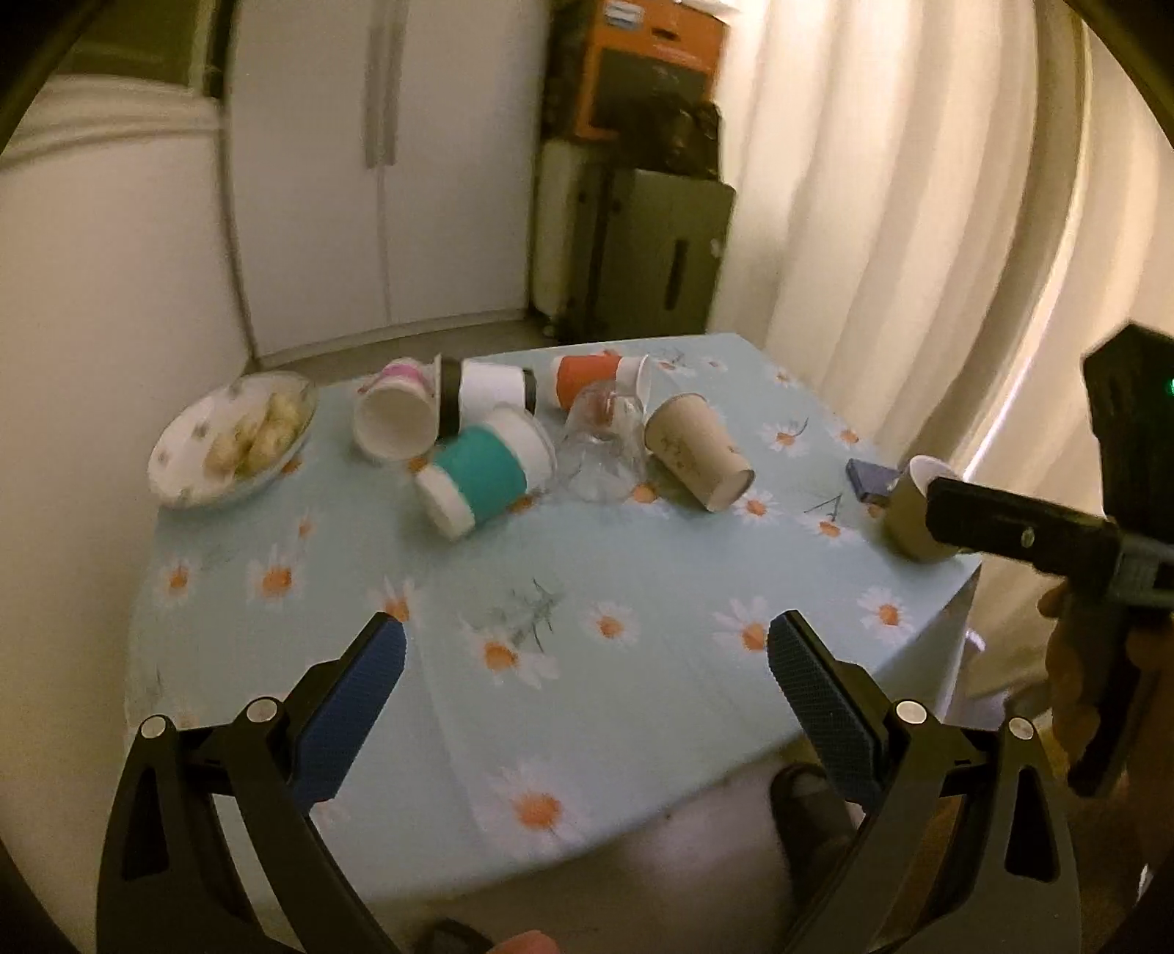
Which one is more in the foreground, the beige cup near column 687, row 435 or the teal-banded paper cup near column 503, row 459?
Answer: teal-banded paper cup
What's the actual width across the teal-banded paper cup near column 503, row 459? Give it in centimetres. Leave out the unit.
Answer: 6.5
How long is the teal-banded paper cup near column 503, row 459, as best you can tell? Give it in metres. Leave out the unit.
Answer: 0.101
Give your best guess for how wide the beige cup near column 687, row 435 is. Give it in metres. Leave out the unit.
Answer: 0.057
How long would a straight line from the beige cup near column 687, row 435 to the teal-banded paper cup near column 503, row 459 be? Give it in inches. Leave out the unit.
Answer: 5.9
